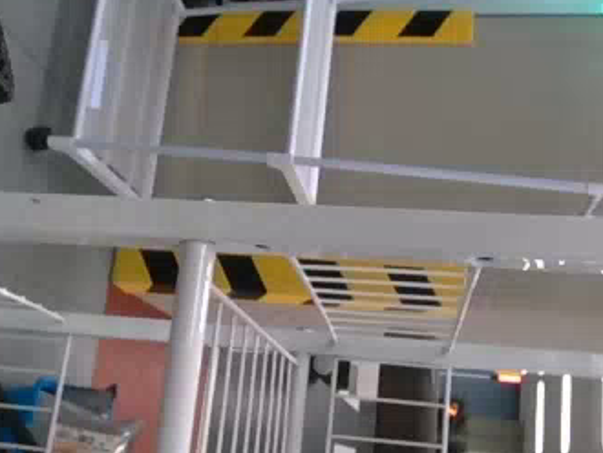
Q1. Give me the direct distance from the surface at <134, 185> to the surface at <530, 95>.
A1. 91 centimeters.

Q2. Work out how much farther the surface at <432, 119> lies from the camera than the surface at <48, 285> does.
A2. 24 centimeters.

Q3. Along the viewing direction, how far away is the surface at <134, 185>?
A3. 158 centimeters.

Q4. Find the depth of the surface at <121, 86>.
A4. 154 centimeters.

Q5. Is it the surface at <417, 240> or the surface at <461, 132> that's closer to the camera?
A5. The surface at <417, 240>.

Q6. The surface at <530, 95> is how far from the camera?
A6. 166 centimeters.

